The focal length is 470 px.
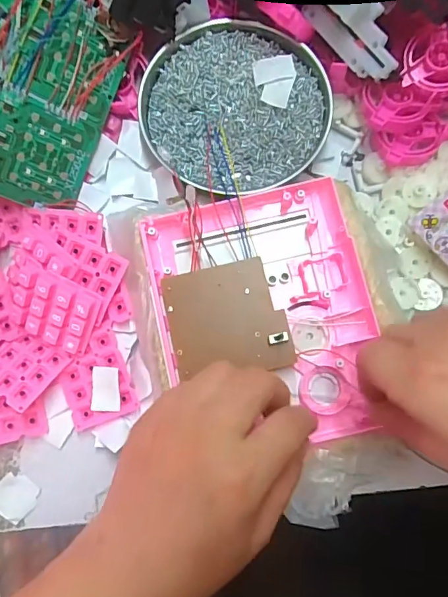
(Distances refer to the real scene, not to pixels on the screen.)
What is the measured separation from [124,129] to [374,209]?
19.7cm

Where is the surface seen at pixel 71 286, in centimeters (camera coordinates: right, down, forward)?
(-10.0, -0.8, 30.6)

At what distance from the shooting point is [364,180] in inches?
13.63

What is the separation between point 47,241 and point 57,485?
0.554ft

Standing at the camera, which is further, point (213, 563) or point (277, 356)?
point (277, 356)

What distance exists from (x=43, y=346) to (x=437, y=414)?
254 mm

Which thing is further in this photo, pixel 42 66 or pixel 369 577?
pixel 369 577

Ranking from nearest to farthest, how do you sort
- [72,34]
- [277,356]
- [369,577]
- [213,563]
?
[213,563], [277,356], [72,34], [369,577]

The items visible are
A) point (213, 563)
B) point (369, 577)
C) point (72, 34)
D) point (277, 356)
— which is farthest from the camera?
point (369, 577)

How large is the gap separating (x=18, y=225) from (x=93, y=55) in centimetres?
13.2

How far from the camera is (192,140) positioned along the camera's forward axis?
0.352 m

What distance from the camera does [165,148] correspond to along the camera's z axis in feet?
1.137

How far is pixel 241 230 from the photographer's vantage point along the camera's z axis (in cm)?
30.8

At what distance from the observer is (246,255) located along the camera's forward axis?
12.20 inches

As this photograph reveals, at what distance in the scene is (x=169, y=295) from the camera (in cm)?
30.5

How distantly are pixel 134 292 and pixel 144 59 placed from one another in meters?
0.175

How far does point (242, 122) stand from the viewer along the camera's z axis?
0.349m

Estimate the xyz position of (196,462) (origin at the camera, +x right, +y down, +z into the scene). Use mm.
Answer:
(-12, 74, 209)

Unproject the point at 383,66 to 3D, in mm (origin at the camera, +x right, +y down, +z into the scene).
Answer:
(108, -157, 316)

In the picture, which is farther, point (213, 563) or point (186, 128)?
point (186, 128)

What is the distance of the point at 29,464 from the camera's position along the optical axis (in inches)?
12.79

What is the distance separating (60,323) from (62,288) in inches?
0.96

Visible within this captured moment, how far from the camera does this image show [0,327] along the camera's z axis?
1.051 feet
